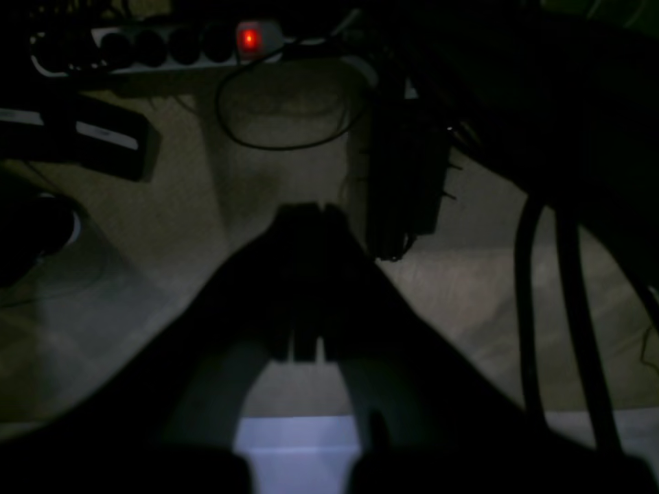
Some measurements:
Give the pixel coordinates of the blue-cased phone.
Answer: Can't see any blue-cased phone.
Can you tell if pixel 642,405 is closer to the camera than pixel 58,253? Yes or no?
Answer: No.
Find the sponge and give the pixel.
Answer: No sponge in this image.
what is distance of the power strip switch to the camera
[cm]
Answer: 44.7
